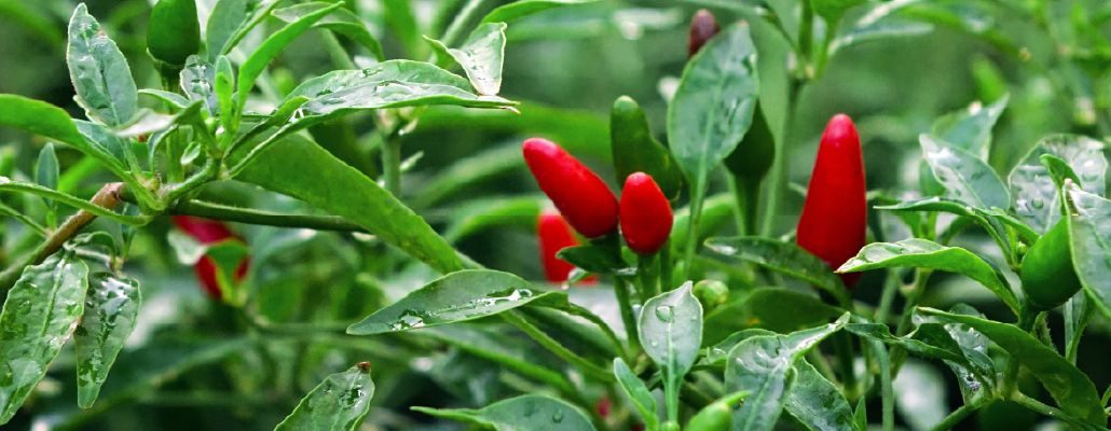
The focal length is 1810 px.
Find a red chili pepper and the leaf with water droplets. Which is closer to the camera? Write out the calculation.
Red chili pepper: at (836, 199), depth ~ 39.2 cm
Leaf with water droplets: at (453, 301), depth ~ 35.2 cm
Comparison: 35.2 < 39.2
Answer: leaf with water droplets
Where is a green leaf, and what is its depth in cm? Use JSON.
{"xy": [347, 198], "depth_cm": 36.5}
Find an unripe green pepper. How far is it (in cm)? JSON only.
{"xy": [1050, 270], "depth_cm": 32.6}
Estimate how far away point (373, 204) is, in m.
0.366
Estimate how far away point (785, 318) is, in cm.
38.9
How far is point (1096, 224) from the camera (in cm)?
31.4
